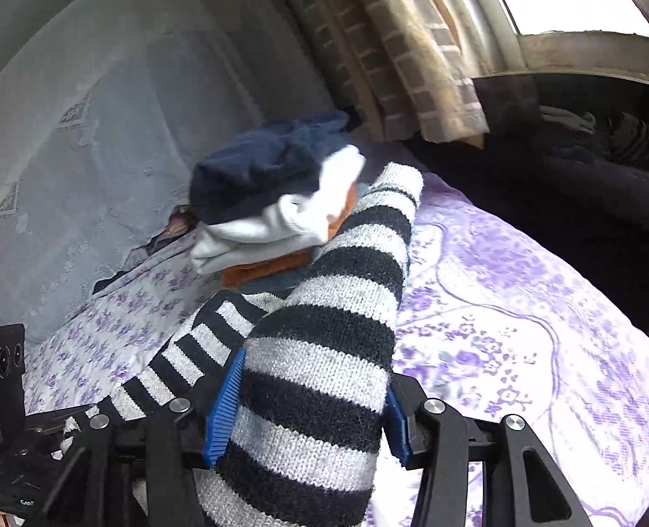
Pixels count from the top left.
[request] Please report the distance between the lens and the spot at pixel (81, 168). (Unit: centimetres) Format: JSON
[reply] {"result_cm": 60.9}
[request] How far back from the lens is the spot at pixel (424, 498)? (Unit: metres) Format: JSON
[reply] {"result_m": 0.043}
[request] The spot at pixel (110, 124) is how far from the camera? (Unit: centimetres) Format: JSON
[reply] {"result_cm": 58.2}
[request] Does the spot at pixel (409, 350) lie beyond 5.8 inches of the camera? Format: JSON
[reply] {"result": true}
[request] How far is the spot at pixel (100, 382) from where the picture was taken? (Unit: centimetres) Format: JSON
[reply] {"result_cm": 33.7}
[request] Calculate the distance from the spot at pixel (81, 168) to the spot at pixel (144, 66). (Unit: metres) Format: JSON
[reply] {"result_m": 0.367}
